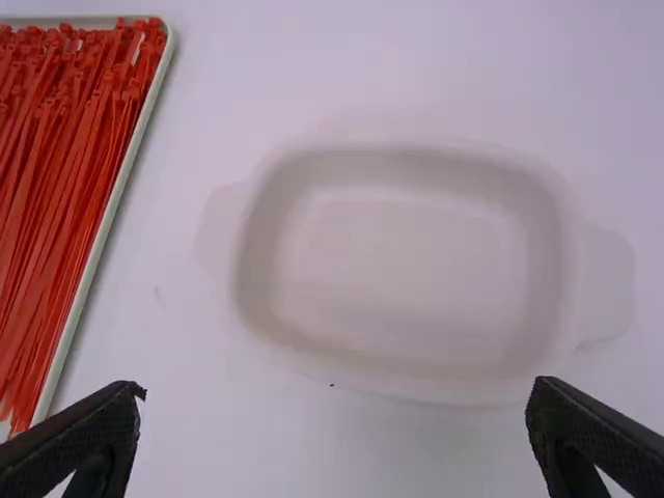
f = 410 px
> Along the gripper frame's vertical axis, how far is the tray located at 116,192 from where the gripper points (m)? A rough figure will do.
down by 0.02 m
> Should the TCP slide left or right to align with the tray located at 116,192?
left
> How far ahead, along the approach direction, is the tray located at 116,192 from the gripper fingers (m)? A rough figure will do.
about 0.23 m
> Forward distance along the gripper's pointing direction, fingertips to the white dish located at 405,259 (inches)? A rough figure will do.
about 6 in
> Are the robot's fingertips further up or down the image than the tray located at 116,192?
down
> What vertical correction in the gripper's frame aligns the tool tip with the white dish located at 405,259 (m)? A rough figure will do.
down by 0.05 m
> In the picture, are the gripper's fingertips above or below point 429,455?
above
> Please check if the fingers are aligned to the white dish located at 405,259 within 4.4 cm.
no
